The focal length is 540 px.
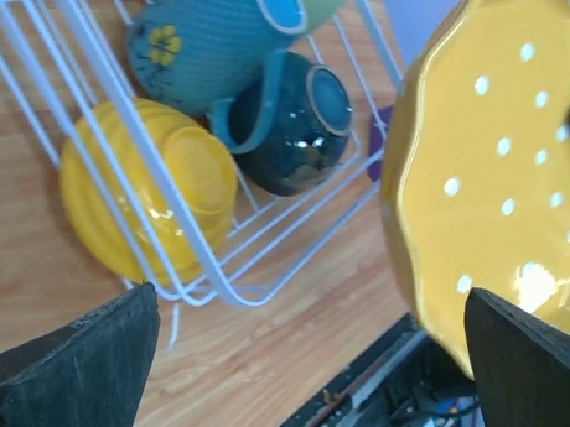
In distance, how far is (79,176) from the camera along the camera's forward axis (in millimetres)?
304

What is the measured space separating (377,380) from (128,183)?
1.186 ft

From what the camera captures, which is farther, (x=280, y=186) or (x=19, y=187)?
(x=280, y=186)

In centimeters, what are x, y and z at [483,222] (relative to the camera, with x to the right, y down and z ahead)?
(9.5, 0.4, 25.1)

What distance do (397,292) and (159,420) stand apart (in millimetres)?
340

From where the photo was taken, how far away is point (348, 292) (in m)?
0.539

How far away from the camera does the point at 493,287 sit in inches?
10.27

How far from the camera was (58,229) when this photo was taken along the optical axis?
332 millimetres

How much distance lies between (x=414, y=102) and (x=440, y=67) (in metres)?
0.022

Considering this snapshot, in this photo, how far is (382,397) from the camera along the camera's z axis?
0.536 meters

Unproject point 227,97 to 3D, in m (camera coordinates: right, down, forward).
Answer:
(-0.039, -0.081, 0.378)

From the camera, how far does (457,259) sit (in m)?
0.242

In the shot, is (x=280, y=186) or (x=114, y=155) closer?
(x=114, y=155)

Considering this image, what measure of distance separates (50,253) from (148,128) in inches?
3.72

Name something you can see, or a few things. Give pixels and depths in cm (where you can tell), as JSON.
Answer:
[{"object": "yellow bowl", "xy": [146, 182]}, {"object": "dark teal mug", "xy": [295, 139], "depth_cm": 40.4}, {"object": "blue mug", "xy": [208, 34], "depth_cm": 33.3}]

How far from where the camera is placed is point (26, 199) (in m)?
0.323

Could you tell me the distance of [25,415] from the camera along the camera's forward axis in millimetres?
80

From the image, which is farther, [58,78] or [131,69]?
[131,69]
